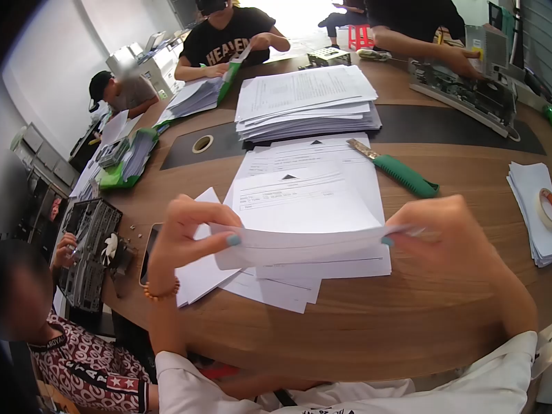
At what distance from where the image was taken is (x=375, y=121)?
0.414 m

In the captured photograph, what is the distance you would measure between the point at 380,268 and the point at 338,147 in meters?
0.253

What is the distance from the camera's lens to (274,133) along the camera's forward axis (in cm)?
46.4

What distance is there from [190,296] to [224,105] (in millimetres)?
593

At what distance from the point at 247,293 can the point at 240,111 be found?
424 millimetres

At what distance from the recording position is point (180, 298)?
341 mm

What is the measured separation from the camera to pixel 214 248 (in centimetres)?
17.5

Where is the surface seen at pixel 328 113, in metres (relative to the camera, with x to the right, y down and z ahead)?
(0.110, -0.205, 0.421)

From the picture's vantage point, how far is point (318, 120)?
0.432m

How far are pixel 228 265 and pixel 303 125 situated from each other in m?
0.354

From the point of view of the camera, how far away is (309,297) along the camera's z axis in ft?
0.949

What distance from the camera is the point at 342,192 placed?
347mm

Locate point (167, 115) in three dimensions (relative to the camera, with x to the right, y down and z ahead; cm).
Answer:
(-47.7, -38.8, 77.4)

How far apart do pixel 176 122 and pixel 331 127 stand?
0.585 m

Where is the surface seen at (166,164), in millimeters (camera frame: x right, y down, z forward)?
(-471, -179, 813)

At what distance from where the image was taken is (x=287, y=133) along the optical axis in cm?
45.5

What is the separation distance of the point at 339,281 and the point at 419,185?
0.683ft

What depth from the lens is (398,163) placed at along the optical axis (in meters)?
0.326
